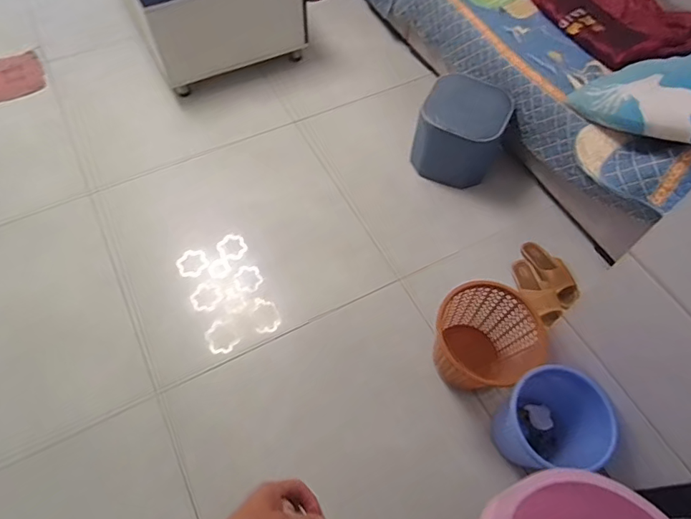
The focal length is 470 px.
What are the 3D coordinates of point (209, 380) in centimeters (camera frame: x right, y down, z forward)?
(-40.3, 35.7, 139.7)

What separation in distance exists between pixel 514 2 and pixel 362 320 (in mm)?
1323

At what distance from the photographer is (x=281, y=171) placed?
1.974 metres

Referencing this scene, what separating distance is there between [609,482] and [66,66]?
93.61 inches

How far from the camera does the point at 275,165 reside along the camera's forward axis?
2.018 m

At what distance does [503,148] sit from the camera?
1.743m

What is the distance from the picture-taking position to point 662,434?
1.043 m

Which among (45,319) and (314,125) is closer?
(45,319)

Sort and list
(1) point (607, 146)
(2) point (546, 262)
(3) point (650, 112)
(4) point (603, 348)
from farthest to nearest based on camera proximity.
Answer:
1. (2) point (546, 262)
2. (1) point (607, 146)
3. (3) point (650, 112)
4. (4) point (603, 348)

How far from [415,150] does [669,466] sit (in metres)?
1.228

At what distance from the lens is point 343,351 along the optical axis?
1523 mm

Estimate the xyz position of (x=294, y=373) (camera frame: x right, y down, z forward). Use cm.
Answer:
(-16.1, 36.0, 149.5)

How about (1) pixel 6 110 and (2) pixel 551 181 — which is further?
(1) pixel 6 110

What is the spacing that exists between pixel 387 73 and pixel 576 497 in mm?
1819

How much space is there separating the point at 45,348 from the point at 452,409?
122.6cm

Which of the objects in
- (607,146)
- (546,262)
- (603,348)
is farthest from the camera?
(546,262)

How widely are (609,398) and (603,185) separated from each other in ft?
1.973

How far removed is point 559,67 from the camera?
1.580m

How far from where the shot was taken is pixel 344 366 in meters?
1.513

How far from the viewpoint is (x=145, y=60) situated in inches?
81.47

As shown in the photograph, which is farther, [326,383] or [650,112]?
[326,383]

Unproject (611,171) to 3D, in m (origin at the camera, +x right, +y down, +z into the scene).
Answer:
(0.755, -0.249, 1.340)

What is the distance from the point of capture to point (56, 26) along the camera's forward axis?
214.4 cm
